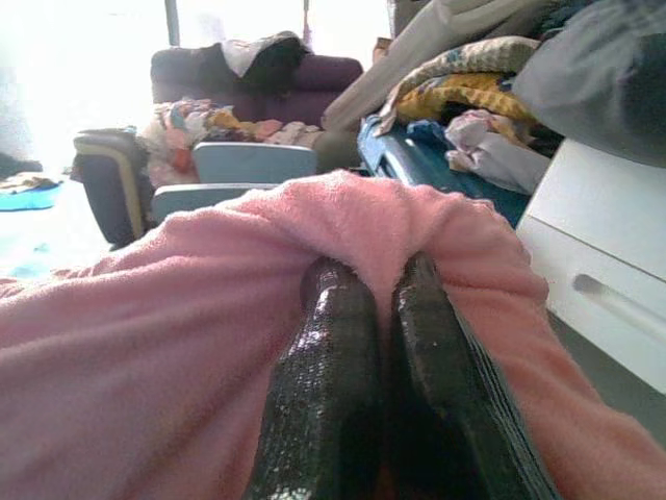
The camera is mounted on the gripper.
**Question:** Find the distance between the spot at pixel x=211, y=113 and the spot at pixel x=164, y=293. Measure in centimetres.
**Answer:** Approx. 165.0 cm

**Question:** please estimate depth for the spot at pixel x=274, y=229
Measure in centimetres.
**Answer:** Approx. 10.3 cm

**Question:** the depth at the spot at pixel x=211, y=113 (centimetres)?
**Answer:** Approx. 160.4 cm

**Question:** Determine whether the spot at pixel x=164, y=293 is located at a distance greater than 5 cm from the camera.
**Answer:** Yes

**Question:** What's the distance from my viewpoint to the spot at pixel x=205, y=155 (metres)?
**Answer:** Approx. 1.091 m

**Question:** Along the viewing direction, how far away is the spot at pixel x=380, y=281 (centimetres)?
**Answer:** Approx. 7.8 cm

